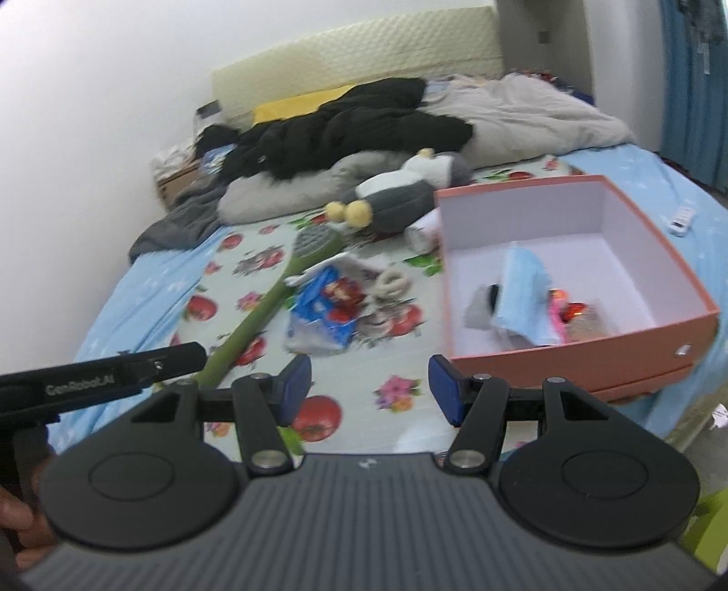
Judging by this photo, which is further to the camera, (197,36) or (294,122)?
(197,36)

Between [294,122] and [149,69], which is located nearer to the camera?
[294,122]

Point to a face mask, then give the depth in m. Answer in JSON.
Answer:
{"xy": [523, 291], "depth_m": 0.391}

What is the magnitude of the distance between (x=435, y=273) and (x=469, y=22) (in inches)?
76.91

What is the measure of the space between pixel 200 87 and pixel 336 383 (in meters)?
2.266

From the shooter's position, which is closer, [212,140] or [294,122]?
[294,122]

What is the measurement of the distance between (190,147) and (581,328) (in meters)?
2.190

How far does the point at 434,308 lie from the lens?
500 millimetres

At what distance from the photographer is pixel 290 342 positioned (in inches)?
19.78

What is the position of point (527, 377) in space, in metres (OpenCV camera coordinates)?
(0.137, 0.084, 0.263)

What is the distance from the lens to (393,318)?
507mm

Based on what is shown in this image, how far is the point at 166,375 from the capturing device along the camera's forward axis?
0.531 ft

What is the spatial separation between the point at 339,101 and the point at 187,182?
124.1 centimetres

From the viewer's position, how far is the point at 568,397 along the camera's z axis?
7.5cm

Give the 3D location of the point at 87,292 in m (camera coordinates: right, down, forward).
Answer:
(-1.295, 0.057, 1.147)

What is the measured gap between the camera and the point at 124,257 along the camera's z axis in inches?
56.19

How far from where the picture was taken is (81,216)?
114.3 centimetres

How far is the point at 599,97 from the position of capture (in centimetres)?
147.1
